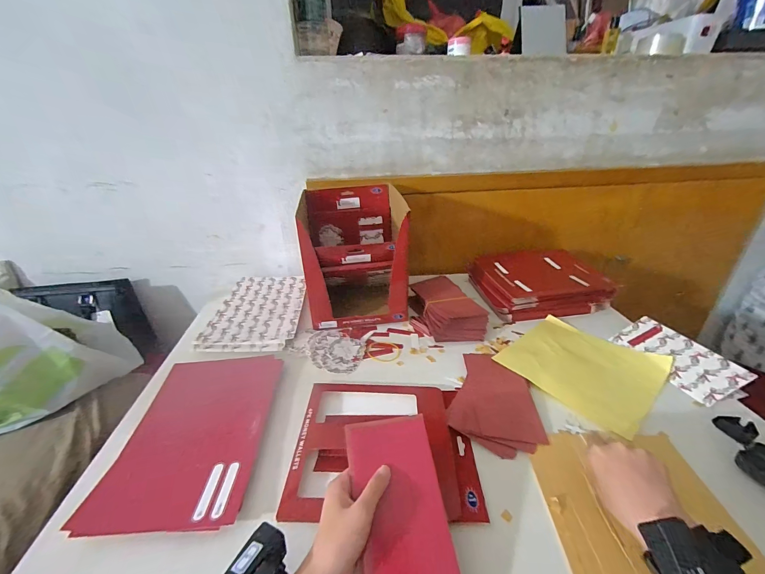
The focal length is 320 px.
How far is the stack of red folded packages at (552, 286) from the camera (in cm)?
75.8
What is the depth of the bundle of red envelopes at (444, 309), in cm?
69.6
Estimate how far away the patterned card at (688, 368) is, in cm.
55.7
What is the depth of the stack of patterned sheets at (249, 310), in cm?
72.3
